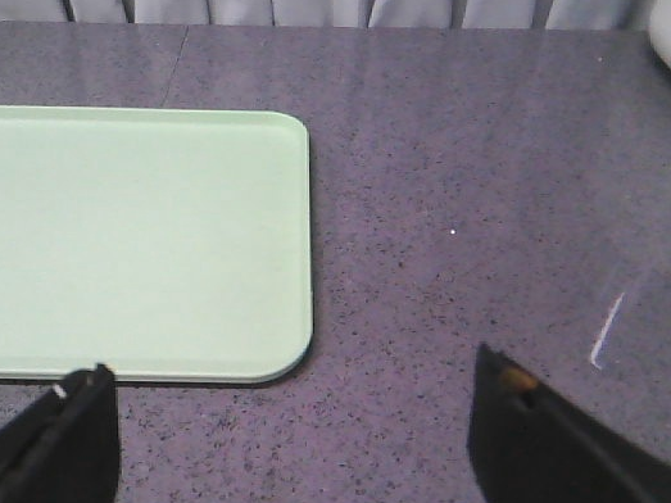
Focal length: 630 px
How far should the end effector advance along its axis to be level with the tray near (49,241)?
The tray near (49,241): 12 in.
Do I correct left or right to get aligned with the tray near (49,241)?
From what I can see, left.
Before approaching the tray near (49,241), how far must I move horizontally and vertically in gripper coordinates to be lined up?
Move 6 in to the left and 3 in down.
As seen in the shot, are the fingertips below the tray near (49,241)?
Yes.
